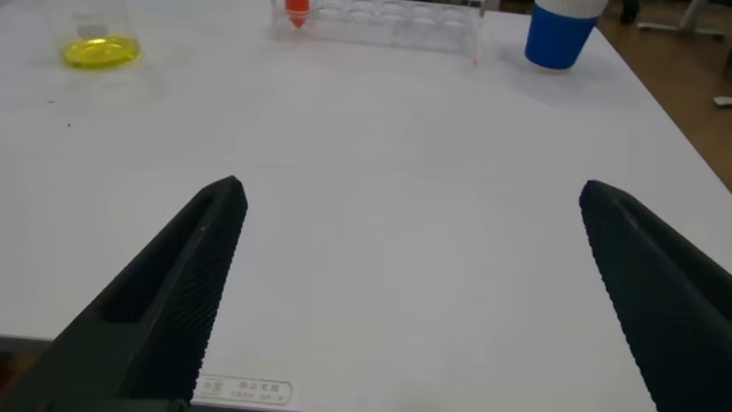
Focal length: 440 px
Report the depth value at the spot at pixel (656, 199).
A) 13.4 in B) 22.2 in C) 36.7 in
A)
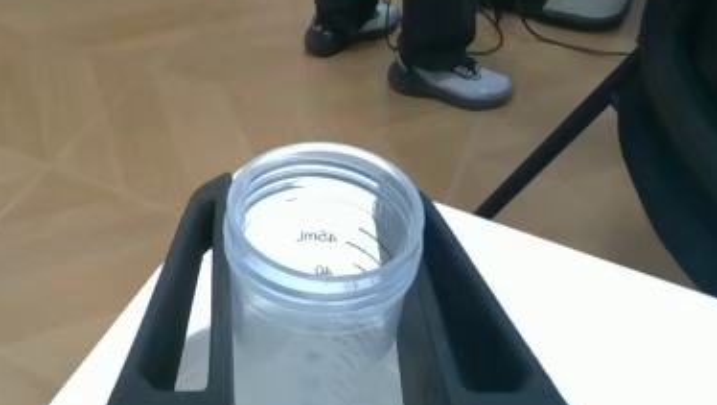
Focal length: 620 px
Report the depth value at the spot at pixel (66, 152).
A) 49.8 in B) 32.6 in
A)
